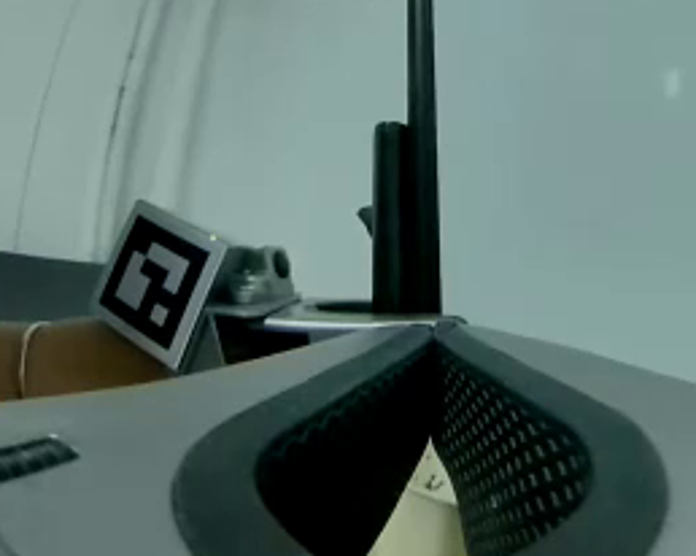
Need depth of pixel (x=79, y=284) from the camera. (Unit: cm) 107.9 centimetres or so.
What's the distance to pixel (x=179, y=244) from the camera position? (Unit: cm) Depth: 19.8 centimetres.
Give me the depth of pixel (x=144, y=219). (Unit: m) I'd say 0.203 metres.
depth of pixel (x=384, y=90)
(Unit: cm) Roughly 86.8 centimetres.
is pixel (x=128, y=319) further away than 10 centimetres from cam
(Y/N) Y.
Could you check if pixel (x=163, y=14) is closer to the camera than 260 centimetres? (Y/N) Y.
